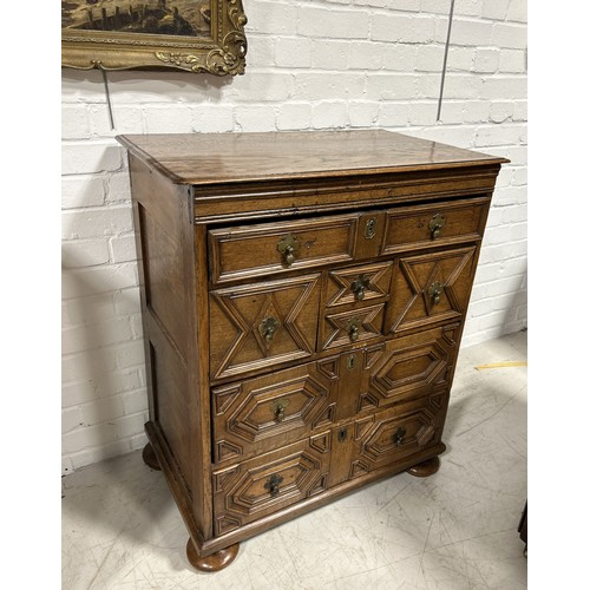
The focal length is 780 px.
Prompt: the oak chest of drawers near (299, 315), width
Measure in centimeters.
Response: It measures about 84.6 cm.

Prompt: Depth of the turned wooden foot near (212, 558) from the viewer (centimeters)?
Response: That's 212.3 cm.

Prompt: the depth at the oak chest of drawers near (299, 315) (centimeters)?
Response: Close to 190.3 cm.

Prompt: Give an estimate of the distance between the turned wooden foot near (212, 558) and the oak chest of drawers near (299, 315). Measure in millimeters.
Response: My estimate is 745 mm.

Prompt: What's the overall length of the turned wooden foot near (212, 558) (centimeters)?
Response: I'd say 12.6 cm.

